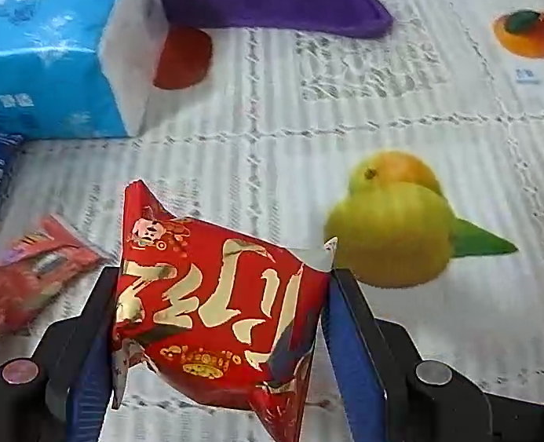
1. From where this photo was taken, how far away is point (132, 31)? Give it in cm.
Around 20.7cm
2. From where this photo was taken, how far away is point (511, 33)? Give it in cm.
Around 24.1cm
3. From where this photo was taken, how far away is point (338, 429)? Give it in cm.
Around 14.8cm
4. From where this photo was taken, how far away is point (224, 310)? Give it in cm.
Around 9.9cm
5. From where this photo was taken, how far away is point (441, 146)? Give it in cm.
Around 20.5cm
